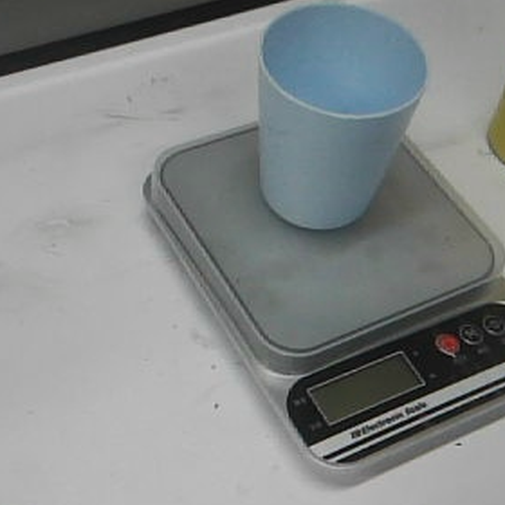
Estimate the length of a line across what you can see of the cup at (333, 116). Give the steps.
True span: about 6.6 cm
Endpoints: (260, 116), (410, 116)
Span in pixels = 410 - 260 = 150 px
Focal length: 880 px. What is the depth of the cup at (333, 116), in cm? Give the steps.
Distance from the camera = focal length * true span / span in pixels = 880 * 6.6 / 150 = 38.7 cm
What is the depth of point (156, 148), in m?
0.521
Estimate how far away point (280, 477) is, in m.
0.407
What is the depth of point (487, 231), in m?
0.456
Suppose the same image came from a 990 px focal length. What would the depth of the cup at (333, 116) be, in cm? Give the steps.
Distance from the camera = focal length * true span / span in pixels = 990 * 6.6 / 150 = 43.6 cm
